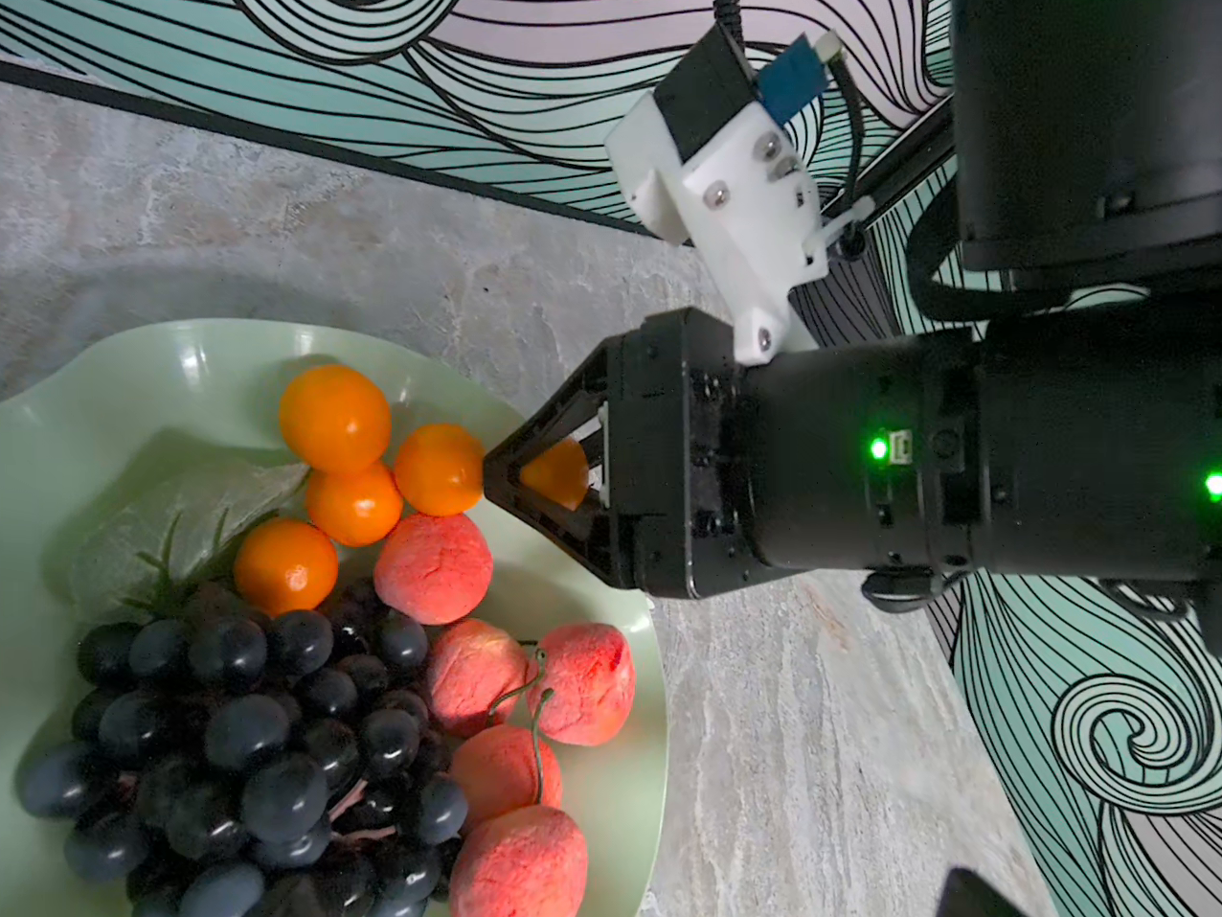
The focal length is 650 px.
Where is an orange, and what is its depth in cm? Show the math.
Position in the image: (334, 410)
Opposite edges: (306, 461), (366, 378)
Apparent size = sqrt((366 - 306)^2 + (461 - 378)^2) = 102 px
True size: about 3.1 cm
Depth = focal length * true size / apparent size = 650 * 3.1 / 102 = 19.8 cm
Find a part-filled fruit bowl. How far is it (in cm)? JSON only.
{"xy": [149, 638], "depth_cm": 17.9}
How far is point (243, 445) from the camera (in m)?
0.205
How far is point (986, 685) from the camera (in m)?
0.612
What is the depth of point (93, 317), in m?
0.234
